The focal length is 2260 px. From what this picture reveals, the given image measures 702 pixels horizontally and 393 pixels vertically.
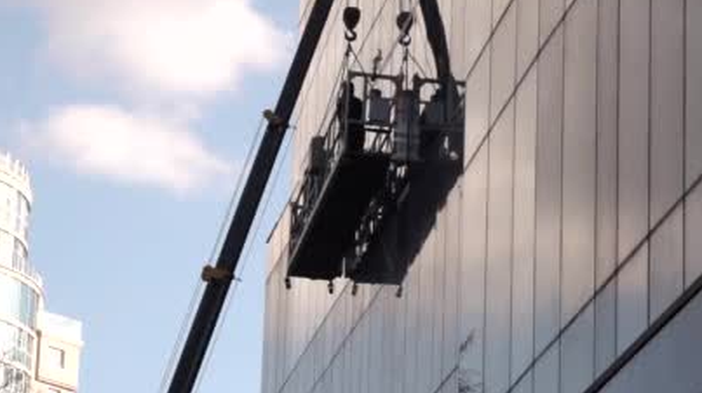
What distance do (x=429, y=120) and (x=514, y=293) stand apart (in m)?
8.47

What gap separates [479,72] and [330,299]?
48.3ft

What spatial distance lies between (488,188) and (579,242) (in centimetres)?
629

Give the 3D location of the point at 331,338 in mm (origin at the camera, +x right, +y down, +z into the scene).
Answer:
(-430, 3184, 50727)

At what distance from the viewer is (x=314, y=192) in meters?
48.7

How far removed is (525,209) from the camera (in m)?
32.8

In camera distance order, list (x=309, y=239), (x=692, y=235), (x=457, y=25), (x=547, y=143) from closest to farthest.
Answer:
(x=692, y=235) < (x=547, y=143) < (x=457, y=25) < (x=309, y=239)

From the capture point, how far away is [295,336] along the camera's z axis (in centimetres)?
5721

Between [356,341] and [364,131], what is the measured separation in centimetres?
501

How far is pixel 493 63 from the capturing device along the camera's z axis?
36120 mm

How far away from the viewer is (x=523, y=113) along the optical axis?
3350 centimetres

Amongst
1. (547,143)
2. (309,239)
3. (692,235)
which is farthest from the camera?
(309,239)

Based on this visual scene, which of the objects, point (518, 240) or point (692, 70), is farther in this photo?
point (518, 240)

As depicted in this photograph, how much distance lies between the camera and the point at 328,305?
51.4 metres

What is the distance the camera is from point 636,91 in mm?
27365

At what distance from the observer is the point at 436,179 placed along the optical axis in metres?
40.2

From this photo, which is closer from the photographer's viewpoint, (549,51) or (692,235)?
(692,235)

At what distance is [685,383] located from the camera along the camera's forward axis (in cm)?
2053

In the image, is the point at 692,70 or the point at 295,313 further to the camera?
the point at 295,313

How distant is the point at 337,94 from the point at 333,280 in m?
4.24

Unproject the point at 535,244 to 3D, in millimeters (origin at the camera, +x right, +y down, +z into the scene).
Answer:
(2603, 675, 31959)

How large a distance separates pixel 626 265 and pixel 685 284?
7.97ft

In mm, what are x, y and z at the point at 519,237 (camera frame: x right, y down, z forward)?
(2463, 597, 33034)
